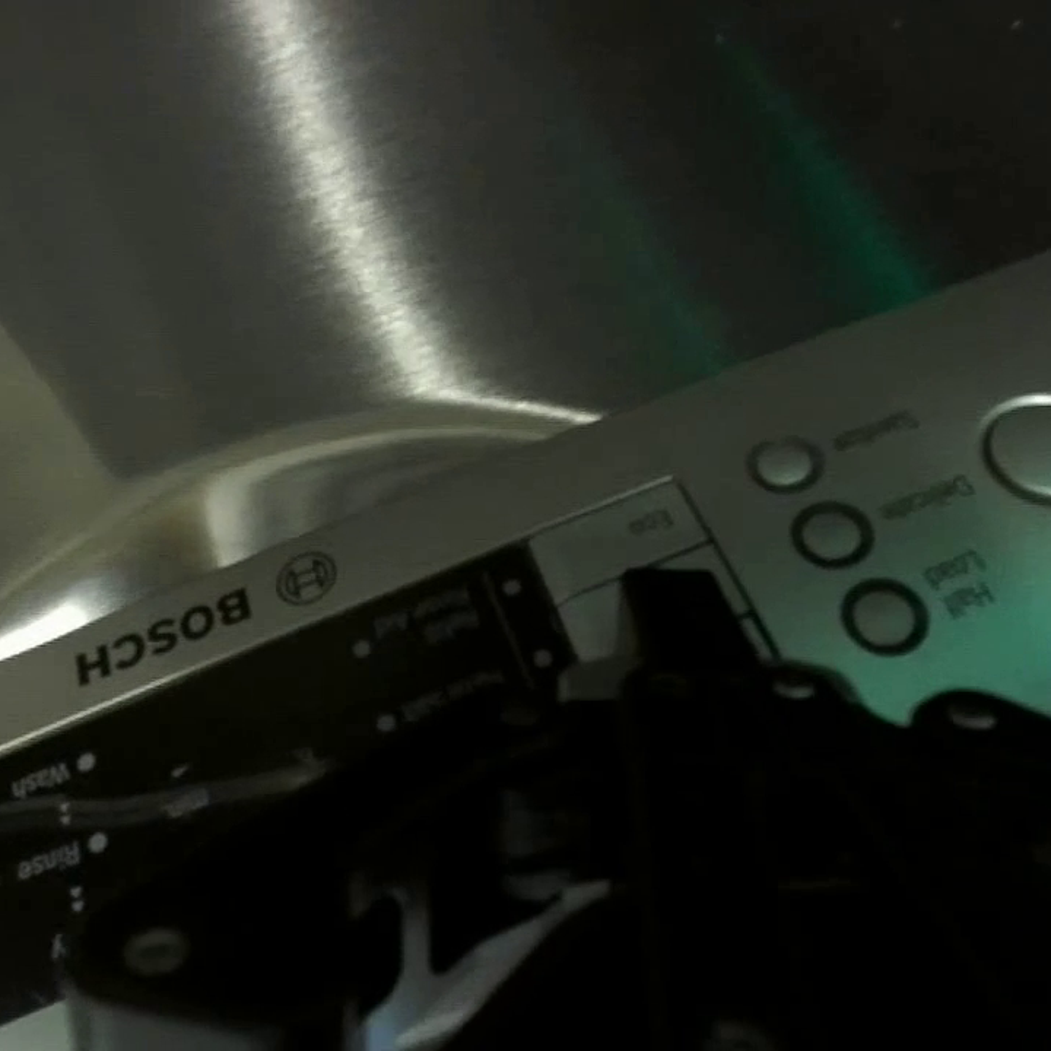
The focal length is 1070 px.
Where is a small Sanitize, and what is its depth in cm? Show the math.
Location: (786, 463)
Opposite edges: (749, 473), (821, 458)
Size in pixels = sqrt((821 - 749)^2 + (473 - 458)^2) = 74 px
Physical size ≈ 1.3 cm
Depth = focal length * physical size / size in pixels = 1070 * 1.3 / 74 = 18.8 cm
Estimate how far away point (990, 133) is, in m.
0.259
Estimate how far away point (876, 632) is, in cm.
17.1
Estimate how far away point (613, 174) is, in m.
0.285
